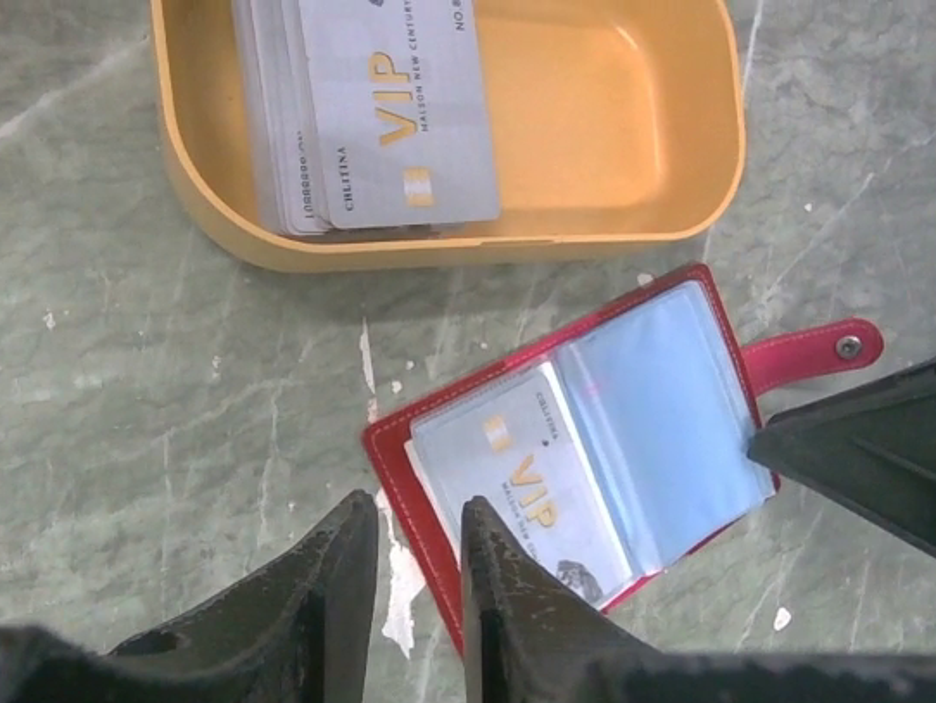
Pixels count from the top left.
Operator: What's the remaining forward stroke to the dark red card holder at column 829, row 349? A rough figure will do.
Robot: 14 cm
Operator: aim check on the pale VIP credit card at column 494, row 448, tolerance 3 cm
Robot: no
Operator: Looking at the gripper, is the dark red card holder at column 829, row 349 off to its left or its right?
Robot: right
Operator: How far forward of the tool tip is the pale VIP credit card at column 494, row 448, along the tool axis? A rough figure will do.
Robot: 7 cm
